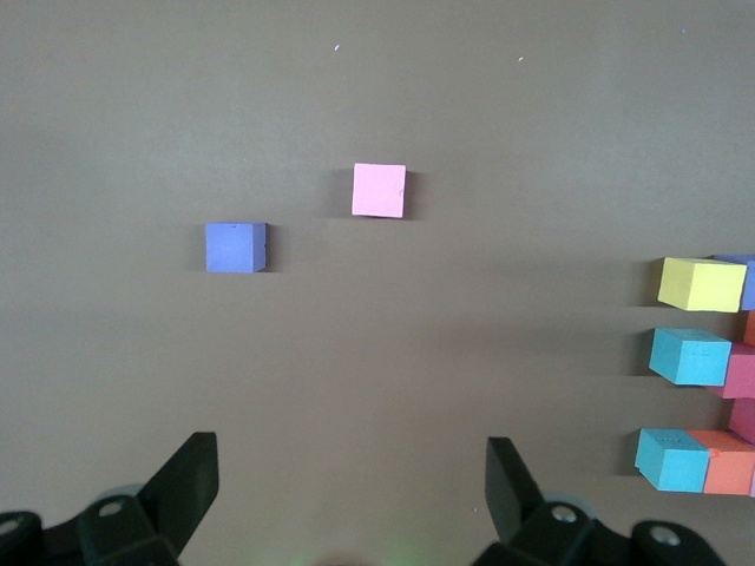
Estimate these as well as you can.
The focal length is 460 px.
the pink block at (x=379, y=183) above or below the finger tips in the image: Above.
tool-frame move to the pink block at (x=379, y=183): 0 in to the right, 6 in up, 15 in forward.
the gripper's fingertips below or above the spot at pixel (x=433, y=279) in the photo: Below.
